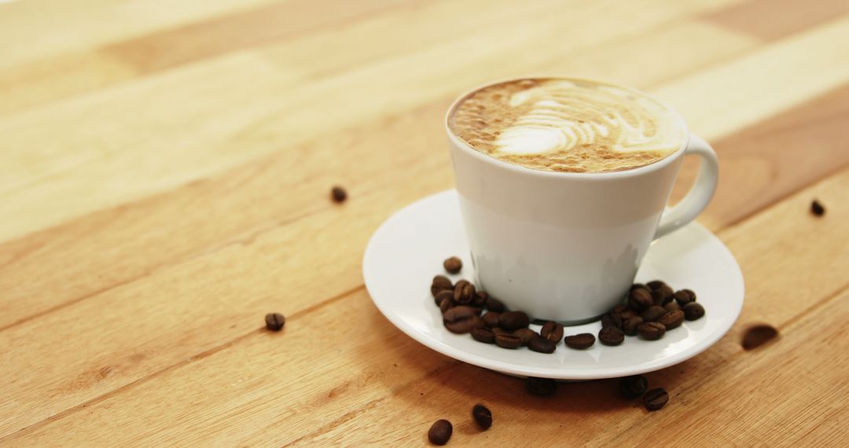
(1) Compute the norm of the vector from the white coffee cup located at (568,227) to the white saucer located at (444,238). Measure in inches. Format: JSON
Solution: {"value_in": 4}
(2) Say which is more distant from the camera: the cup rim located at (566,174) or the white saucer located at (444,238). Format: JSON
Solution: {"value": "white saucer"}
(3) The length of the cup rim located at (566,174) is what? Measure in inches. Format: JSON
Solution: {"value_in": 4}
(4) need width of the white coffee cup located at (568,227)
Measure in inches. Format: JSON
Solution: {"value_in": 4}
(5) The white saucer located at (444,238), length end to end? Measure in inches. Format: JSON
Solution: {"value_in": 6}
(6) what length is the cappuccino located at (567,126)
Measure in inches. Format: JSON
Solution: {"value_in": 4}
